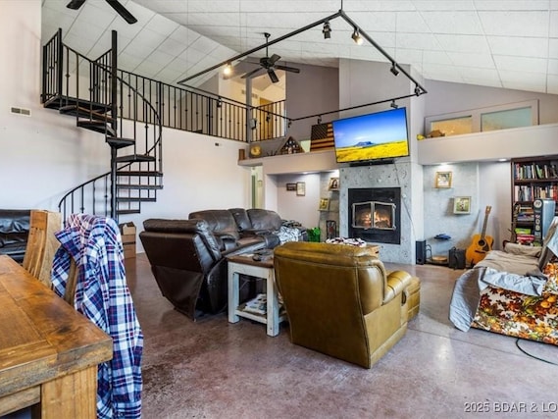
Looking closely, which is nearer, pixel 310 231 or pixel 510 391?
pixel 510 391

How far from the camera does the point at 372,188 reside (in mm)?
6209

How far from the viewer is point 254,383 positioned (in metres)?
2.07

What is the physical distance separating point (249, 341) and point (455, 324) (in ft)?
6.02

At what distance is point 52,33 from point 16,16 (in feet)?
5.32

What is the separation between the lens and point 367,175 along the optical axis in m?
6.28

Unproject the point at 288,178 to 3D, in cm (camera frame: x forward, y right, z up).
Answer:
(836, 26, 81)

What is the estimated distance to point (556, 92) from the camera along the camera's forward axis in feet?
15.6

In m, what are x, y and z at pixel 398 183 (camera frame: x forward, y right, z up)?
(5.85, 2.19, 0.48)

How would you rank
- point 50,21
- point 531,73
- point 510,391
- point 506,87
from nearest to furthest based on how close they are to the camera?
point 510,391, point 531,73, point 506,87, point 50,21

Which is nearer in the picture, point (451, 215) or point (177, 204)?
point (451, 215)

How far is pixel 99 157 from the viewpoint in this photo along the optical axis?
6473mm

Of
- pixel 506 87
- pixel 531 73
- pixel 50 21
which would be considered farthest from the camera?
pixel 50 21

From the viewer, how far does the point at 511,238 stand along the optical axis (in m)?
5.05

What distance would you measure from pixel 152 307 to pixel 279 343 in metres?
1.69

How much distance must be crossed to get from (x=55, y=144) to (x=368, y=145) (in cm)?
556

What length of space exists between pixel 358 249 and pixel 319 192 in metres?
5.80

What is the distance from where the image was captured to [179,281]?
327cm

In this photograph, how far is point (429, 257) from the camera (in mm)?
5970

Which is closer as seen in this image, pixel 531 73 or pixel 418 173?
pixel 531 73

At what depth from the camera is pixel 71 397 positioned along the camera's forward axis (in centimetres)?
71

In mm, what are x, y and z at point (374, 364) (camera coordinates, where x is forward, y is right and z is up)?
(2228, 660, -1072)

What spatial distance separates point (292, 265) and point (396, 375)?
0.99 m
